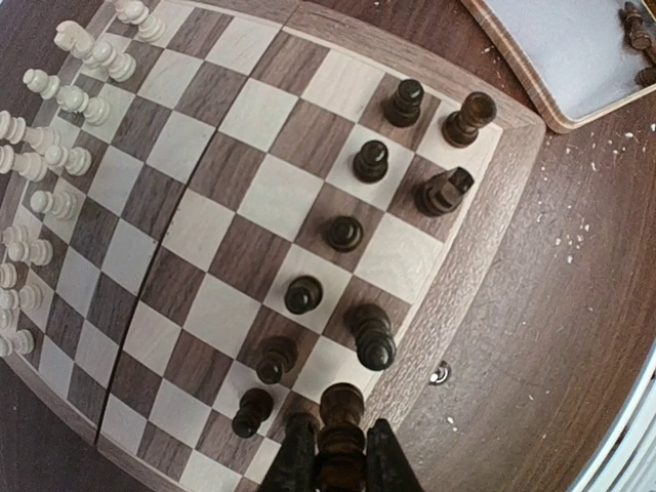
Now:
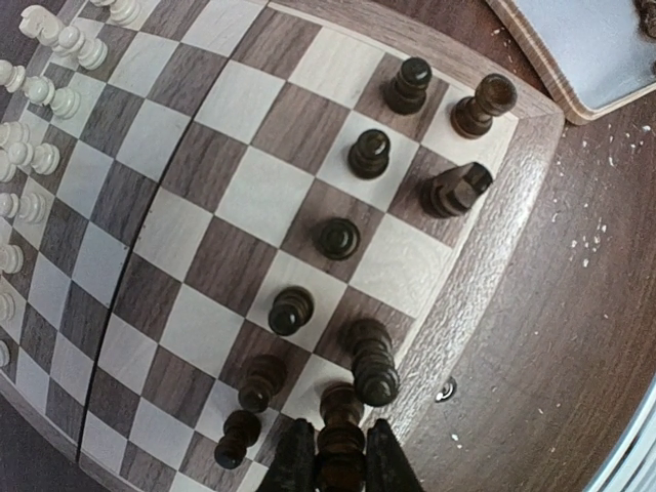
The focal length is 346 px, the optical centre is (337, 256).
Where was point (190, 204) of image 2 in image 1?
[214, 203]
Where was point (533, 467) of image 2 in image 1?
[526, 453]
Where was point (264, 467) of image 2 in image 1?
[275, 444]
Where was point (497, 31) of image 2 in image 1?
[487, 49]
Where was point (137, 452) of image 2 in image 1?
[156, 432]
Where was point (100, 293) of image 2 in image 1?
[129, 283]
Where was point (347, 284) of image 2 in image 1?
[352, 274]
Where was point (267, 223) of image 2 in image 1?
[282, 221]
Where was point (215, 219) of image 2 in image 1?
[237, 217]
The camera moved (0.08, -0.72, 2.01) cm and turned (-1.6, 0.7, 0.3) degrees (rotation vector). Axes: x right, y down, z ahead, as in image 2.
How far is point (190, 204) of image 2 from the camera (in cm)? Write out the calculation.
Match in image 1: (214, 203)
Lens distortion: too large to triangulate
Estimated depth ≈ 12.9 cm
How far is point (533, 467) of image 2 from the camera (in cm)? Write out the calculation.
Match in image 1: (526, 453)
Lens distortion: too large to triangulate
Estimated depth ≈ 15.7 cm
